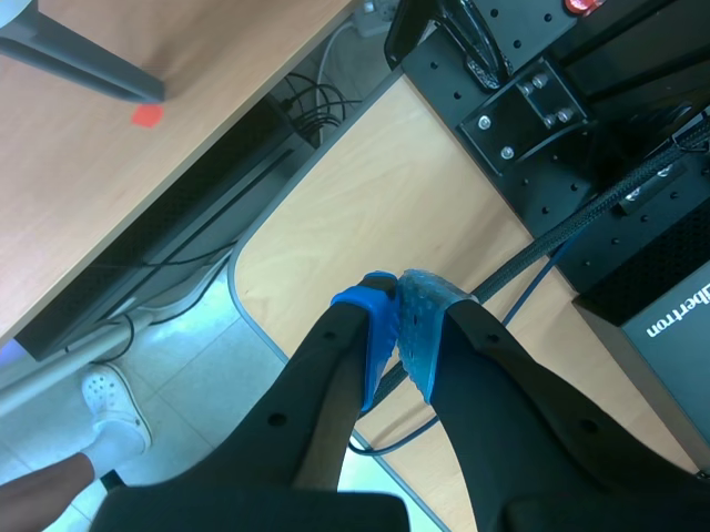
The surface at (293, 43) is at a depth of 37 centimeters.
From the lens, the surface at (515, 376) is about 8 centimeters away.
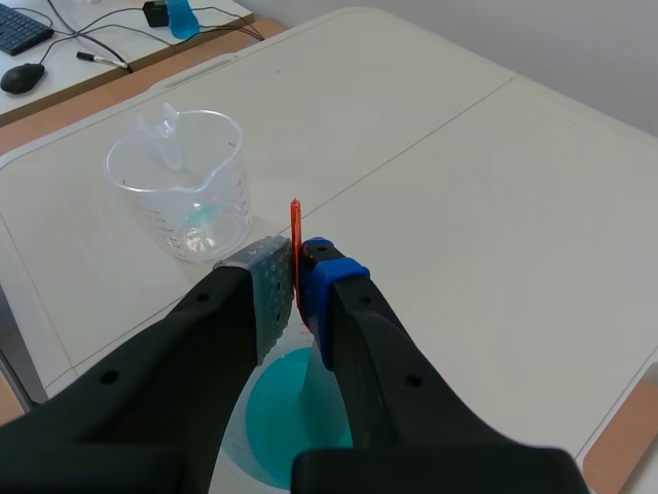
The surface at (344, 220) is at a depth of 35 centimeters.
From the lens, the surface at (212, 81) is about 47 centimeters away.
